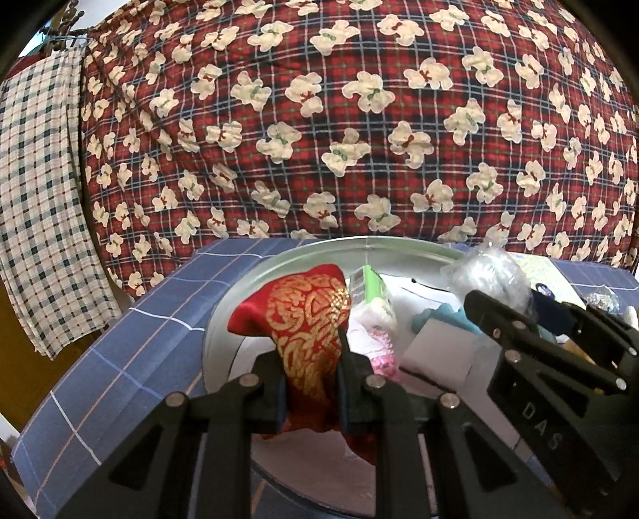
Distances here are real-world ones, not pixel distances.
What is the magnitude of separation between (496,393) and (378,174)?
1.167 ft

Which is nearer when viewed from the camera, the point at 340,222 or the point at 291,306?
the point at 291,306

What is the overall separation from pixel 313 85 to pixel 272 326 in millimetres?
367

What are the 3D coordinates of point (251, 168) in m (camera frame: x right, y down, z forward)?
(-0.107, -0.184, 0.389)

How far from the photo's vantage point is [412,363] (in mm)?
160

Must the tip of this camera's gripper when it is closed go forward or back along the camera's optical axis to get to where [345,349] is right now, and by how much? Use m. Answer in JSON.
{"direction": "back", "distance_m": 0.034}

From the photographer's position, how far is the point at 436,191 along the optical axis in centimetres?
34.3

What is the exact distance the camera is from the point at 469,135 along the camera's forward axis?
27.8cm

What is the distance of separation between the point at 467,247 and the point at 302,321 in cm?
40.1

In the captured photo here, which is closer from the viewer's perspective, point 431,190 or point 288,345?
point 288,345

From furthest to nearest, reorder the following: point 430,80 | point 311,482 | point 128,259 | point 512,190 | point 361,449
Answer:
point 128,259
point 512,190
point 430,80
point 311,482
point 361,449

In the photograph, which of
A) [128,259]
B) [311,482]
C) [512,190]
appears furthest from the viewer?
[128,259]

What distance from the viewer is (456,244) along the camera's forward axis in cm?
38.4

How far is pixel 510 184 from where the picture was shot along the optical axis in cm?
29.9

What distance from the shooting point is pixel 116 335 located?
23.1 centimetres

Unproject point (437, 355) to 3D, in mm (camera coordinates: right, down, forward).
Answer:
(93, 62, 158)

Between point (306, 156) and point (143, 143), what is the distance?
0.432 meters

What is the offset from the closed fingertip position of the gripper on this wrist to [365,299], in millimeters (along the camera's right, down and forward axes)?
(43, -14, 61)

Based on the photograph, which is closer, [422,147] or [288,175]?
[422,147]

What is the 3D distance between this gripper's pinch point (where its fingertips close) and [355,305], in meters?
0.071

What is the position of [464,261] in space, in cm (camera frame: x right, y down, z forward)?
(9.9, -0.8, 13.6)

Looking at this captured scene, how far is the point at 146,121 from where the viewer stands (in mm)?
369

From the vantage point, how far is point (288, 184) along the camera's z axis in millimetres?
396

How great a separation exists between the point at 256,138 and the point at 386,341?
1.198ft

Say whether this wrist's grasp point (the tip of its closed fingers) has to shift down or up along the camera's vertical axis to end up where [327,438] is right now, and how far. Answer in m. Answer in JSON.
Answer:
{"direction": "down", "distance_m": 0.071}

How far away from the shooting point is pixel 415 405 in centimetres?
6.8

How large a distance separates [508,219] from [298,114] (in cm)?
41.1
